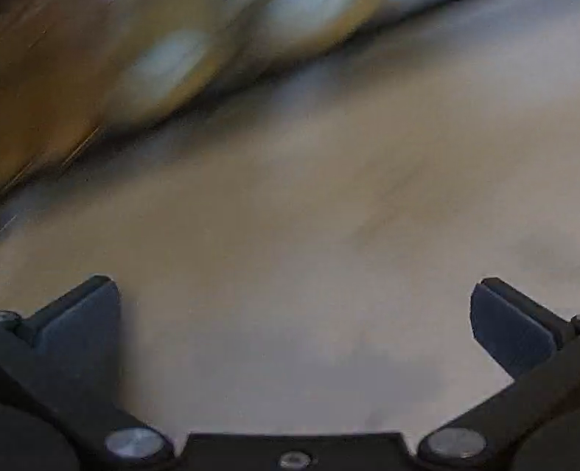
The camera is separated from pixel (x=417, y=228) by 31.5 cm.
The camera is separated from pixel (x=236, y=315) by 34.7 cm.
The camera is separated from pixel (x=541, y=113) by 30.5 cm.
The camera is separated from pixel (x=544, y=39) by 32.6 cm.
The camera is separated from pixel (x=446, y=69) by 35.5 cm.
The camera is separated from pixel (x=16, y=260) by 49.4 cm.
